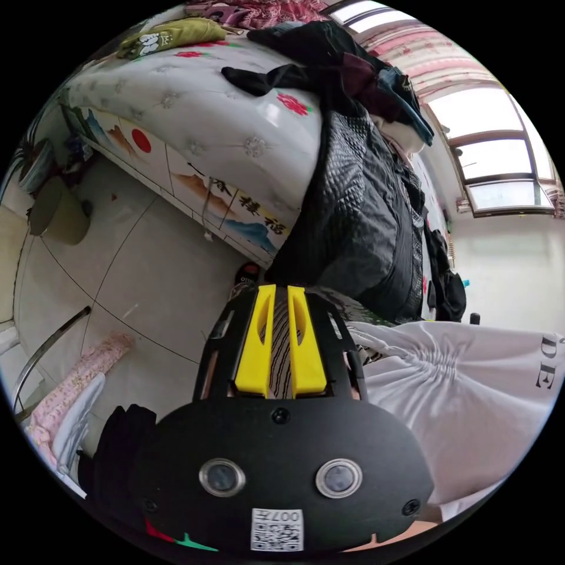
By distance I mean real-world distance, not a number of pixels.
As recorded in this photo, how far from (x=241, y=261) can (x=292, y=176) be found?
33.70 inches

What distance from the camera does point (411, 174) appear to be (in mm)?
485

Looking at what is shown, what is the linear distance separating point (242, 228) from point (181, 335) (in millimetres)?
772

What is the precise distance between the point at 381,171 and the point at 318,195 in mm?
293

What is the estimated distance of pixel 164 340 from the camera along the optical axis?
80.1 cm

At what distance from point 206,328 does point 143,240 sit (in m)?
0.663

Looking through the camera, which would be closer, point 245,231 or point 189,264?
point 245,231

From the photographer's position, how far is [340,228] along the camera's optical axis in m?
0.288

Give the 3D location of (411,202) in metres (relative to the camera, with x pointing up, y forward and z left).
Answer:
(0.335, 0.483, -0.500)

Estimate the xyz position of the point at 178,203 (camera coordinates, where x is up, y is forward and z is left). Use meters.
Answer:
(0.344, 0.544, 0.436)

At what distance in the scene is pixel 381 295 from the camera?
0.417 m

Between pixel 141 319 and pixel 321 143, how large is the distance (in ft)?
3.693

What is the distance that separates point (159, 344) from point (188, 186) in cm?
87.9

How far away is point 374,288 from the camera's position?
0.402 m

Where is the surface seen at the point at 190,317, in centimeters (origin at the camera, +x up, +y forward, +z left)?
(-18.0, 89.1, 56.5)

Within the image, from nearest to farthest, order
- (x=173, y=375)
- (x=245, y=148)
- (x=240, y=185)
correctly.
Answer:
(x=245, y=148), (x=240, y=185), (x=173, y=375)

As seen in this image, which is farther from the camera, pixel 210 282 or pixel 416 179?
pixel 210 282

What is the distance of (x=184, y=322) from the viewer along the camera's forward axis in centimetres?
86.9

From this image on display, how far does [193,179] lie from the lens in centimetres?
34.9

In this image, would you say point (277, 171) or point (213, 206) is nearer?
point (277, 171)

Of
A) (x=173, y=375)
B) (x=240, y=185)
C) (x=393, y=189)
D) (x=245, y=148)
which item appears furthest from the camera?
(x=173, y=375)

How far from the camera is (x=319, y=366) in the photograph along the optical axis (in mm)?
69

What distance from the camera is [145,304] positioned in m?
0.748
